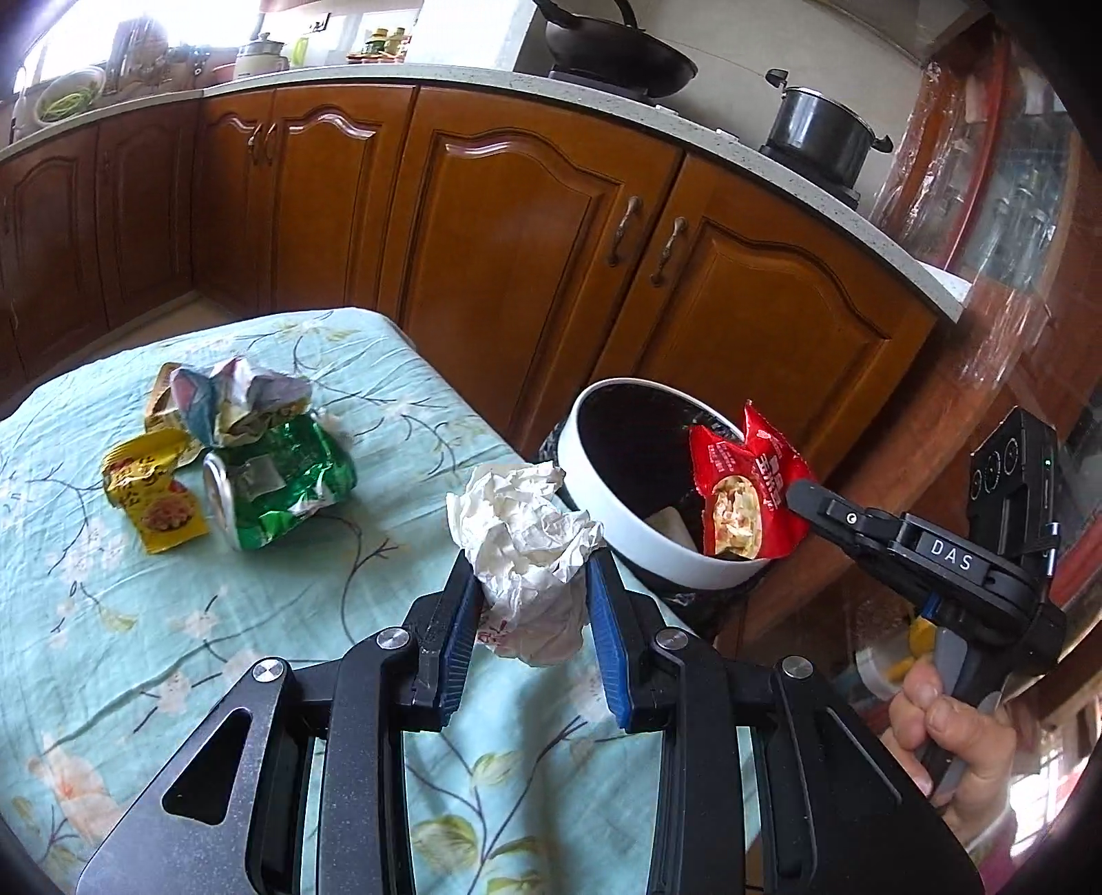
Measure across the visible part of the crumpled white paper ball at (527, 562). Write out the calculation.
Physical span ≈ 3.5 cm
Opposite edges: (475, 575), (605, 545)
Apparent span = √((605 - 475)² + (575 - 545)²) = 133 px
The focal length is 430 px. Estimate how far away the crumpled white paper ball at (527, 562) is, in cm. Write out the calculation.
Depth = focal length × physical span / apparent span = 430 × 3.5 / 133 = 11.3 cm
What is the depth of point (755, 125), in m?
0.713
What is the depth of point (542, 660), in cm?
11.5
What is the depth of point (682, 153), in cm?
44.1
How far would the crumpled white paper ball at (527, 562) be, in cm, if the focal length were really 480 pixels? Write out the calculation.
Depth = focal length × physical span / apparent span = 480 × 3.5 / 133 = 12.6 cm
